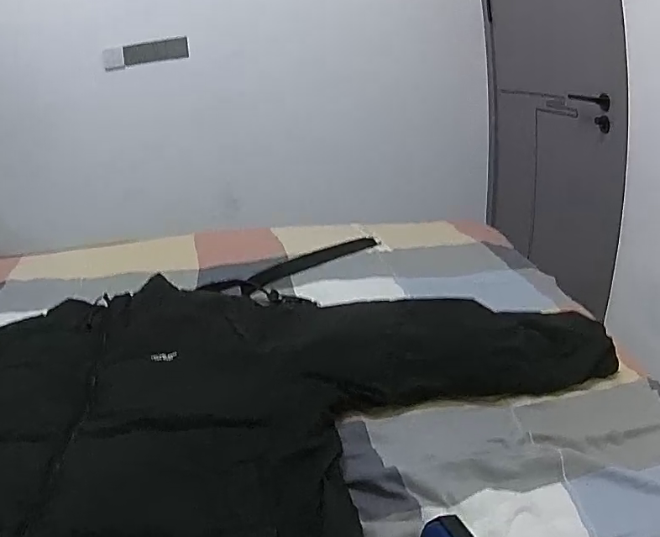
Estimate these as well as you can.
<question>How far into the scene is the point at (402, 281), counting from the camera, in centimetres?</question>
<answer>Along the camera's viewing axis, the point at (402, 281) is 100.1 centimetres out.</answer>
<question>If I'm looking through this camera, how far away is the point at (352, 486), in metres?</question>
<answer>In camera coordinates, the point at (352, 486) has a depth of 0.447 metres.</answer>
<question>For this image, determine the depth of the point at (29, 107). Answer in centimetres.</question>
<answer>In this image, the depth of the point at (29, 107) is roughly 183.3 centimetres.</answer>
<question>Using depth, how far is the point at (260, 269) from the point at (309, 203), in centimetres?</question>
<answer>The point at (309, 203) lies at a distance from the point at (260, 269) of about 118.4 centimetres.</answer>
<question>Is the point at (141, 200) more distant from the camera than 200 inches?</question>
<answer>No</answer>
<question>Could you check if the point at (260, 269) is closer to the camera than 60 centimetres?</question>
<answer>No</answer>
